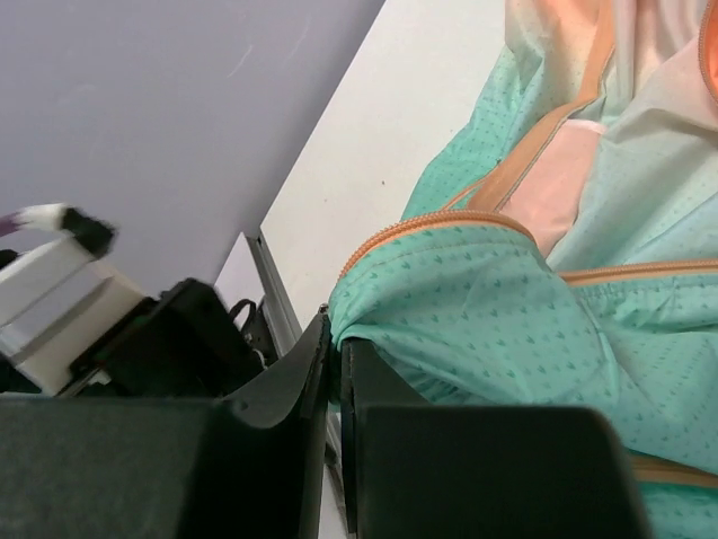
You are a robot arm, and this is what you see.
(1) Give me the depth of point (285, 291). Tell me briefly.
Solution: Point (285, 291) sits about 62.1 cm away.
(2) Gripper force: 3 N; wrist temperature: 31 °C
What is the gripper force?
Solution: 3 N
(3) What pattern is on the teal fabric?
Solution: It has a pattern of small dots or dashes.
(4) What's the distance from my viewpoint to the orange zipper at (437, 224)? Tell me briefly.
Solution: Roughly 14.5 cm from the viewpoint.
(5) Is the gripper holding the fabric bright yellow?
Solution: No, the gripper holding the fabric is black.
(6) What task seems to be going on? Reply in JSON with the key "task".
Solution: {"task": "handling or folding a garment"}
